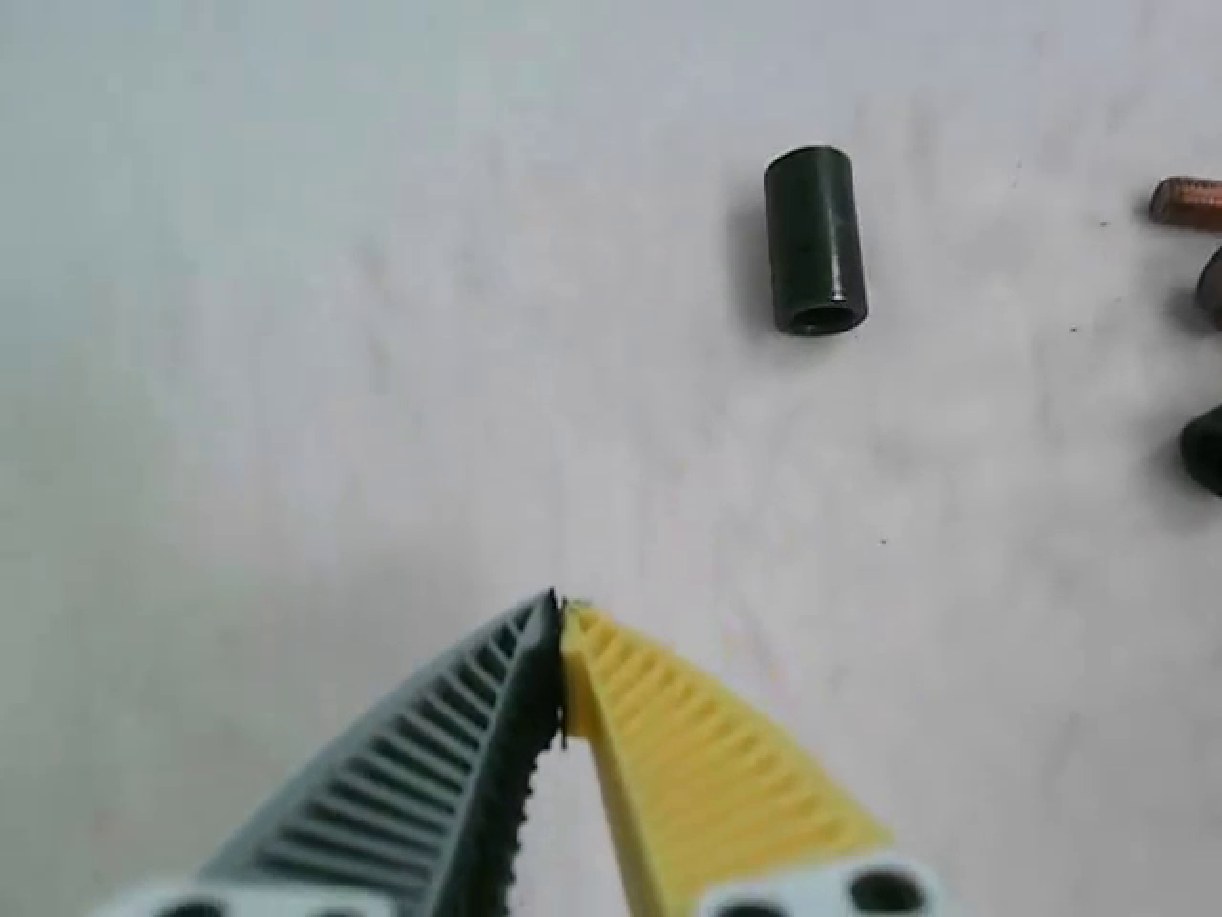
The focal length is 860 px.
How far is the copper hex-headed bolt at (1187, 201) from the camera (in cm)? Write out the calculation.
Physical size ≈ 1.0 cm
Opposite edges: (1184, 227), (1190, 178)
Apparent size = √((1190 − 1184)² + (227 − 178)²) = 49 px
Distance from the camera = focal length × physical size ÷ apparent size = 860 × 1.0 ÷ 49 = 17.6 cm
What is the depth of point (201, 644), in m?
0.163
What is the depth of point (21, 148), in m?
0.197
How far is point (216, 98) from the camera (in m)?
0.197
